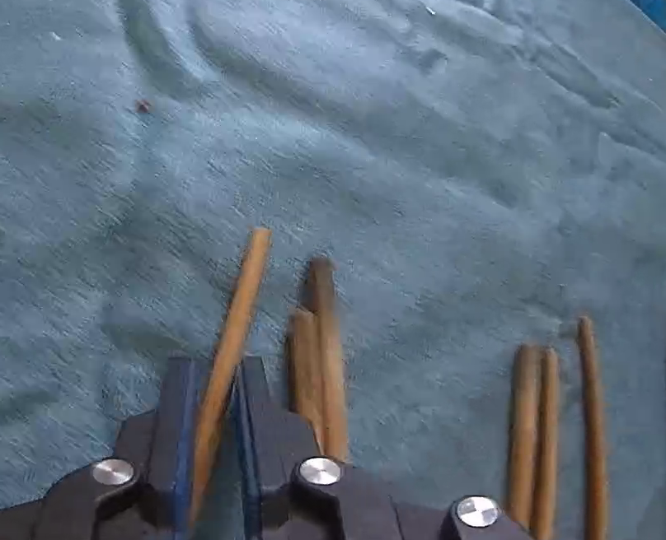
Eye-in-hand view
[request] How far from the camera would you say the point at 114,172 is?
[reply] 13 centimeters
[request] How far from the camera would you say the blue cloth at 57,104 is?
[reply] 13 centimeters
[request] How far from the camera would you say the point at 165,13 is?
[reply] 16 centimeters
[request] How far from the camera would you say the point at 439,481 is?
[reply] 15 centimeters
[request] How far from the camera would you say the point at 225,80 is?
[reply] 16 centimeters
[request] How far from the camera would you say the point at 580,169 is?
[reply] 23 centimeters
